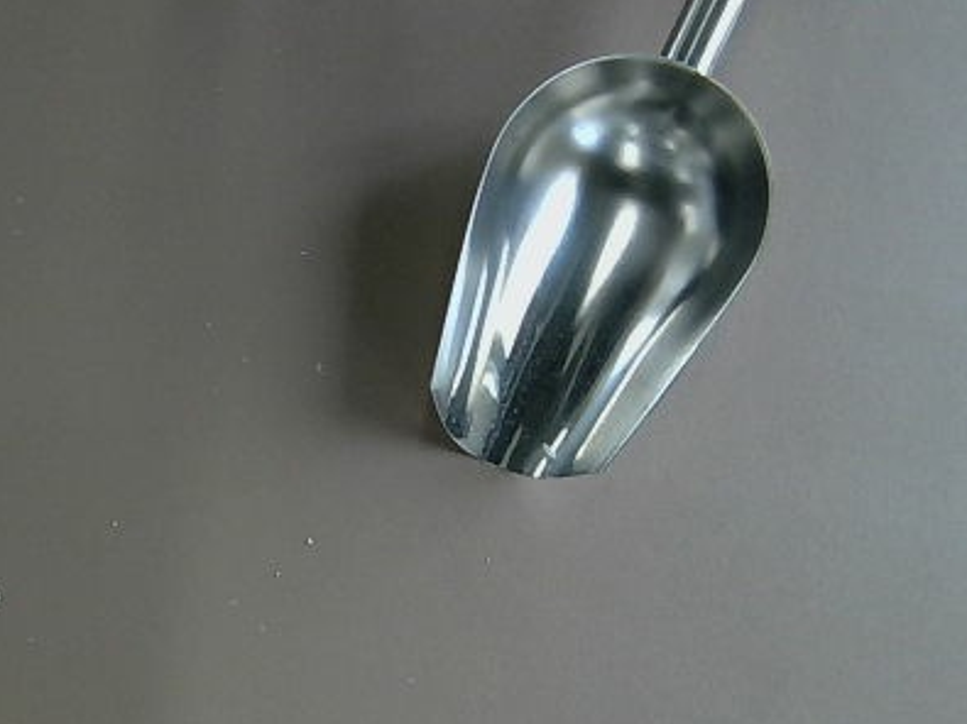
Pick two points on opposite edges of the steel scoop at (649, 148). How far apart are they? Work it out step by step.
Real size ≈ 8.7 cm
Endpoints: (516, 113), (766, 179)
Apparent size = √((766 − 516)² + (179 − 113)²) = 259 px
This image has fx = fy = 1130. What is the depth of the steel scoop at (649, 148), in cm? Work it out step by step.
Depth = focal length × real size / apparent size = 1130 × 8.7 / 259 = 38.0 cm
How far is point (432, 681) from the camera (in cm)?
41.1
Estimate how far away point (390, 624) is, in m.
0.412
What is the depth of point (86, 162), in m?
0.422
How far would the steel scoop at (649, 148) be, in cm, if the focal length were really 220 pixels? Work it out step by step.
Depth = focal length × real size / apparent size = 220 × 8.7 / 259 = 7.4 cm
